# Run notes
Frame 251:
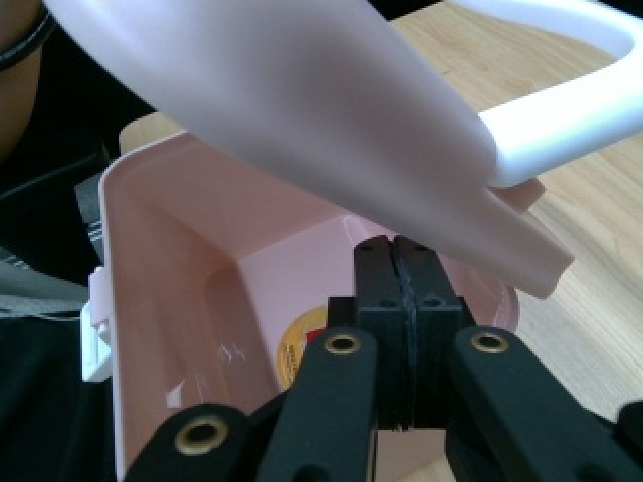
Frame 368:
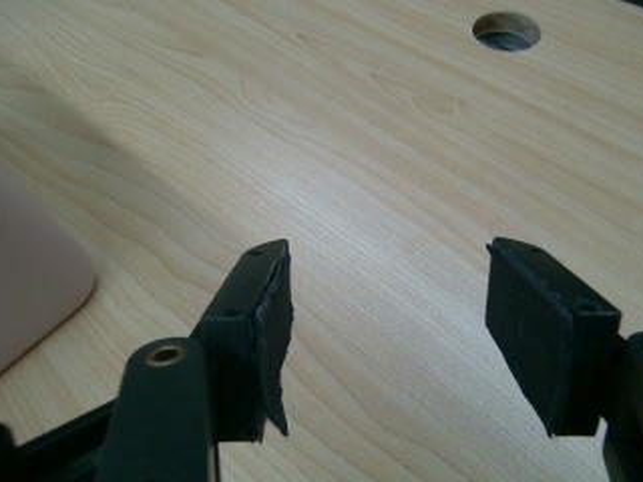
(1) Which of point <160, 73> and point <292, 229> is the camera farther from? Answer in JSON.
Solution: {"result": "point <160, 73>"}
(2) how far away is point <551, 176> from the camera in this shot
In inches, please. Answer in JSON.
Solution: {"result_in": 9.6}
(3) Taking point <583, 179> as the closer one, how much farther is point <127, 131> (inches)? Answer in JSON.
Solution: {"result_in": 2.5}
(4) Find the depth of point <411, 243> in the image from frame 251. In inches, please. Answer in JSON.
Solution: {"result_in": 4.3}
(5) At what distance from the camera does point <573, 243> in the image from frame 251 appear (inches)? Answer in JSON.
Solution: {"result_in": 12.2}
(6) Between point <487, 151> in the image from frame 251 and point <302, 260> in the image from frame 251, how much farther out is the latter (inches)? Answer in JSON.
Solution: {"result_in": 10.7}
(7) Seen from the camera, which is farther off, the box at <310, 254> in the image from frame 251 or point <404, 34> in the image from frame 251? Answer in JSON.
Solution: {"result": "point <404, 34> in the image from frame 251"}
